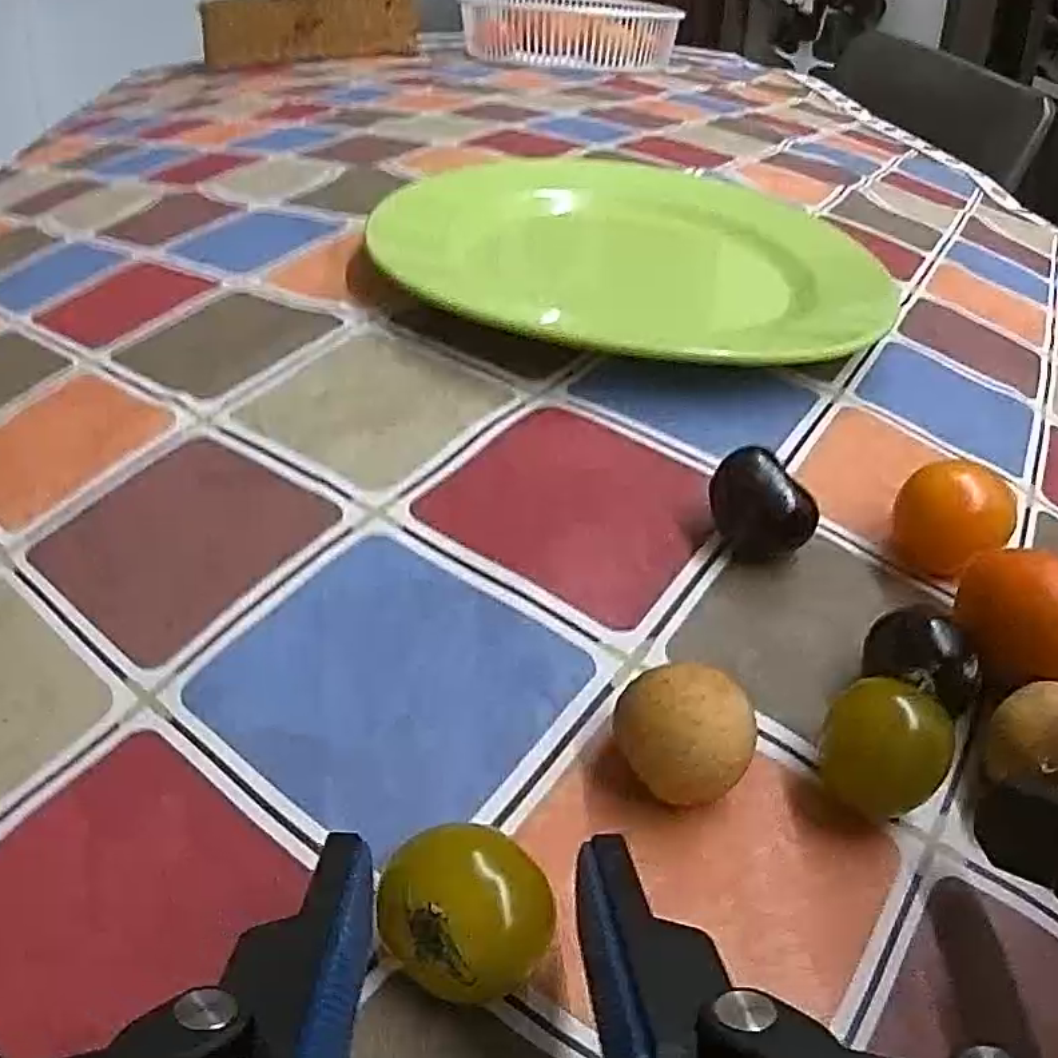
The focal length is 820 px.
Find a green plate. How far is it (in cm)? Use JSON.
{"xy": [575, 250], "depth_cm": 32.3}
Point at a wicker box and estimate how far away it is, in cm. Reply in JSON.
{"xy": [360, 15], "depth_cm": 73.7}
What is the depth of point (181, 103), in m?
0.638
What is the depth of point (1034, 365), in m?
0.297
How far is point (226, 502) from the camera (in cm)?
21.4
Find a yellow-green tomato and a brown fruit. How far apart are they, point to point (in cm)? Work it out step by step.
Yellow-green tomato: at (464, 901), depth ~ 11.8 cm
Brown fruit: at (1042, 732), depth ~ 14.0 cm
Gap in the image plane ~ 12.0 cm
Depth gap = 14.0 - 11.8 = 2.2 cm
Total distance = sqrt(gap in the image plane**2 + depth gap**2) = sqrt(12.0**2 + 2.2**2) = 12.2 cm
